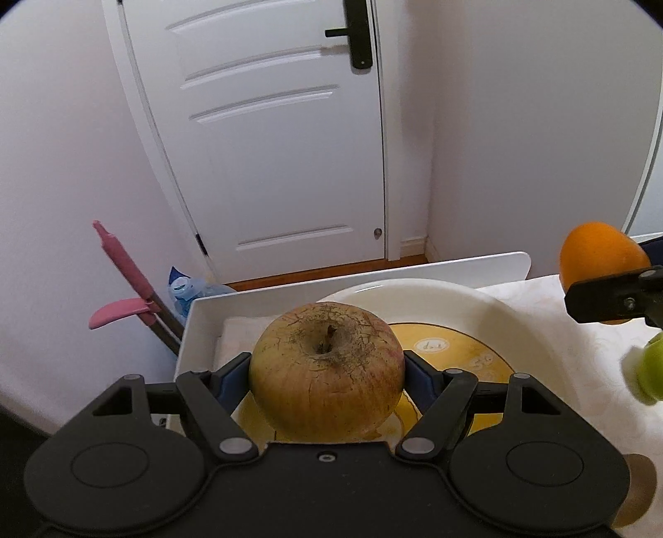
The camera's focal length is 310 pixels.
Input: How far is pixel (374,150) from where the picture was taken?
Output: 1.003 meters
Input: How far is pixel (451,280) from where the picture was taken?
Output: 0.219 meters
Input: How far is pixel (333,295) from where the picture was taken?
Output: 0.206 meters
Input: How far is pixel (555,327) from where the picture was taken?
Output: 0.198 meters
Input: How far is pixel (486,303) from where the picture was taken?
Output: 0.187 meters
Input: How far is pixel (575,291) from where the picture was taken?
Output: 0.104 meters
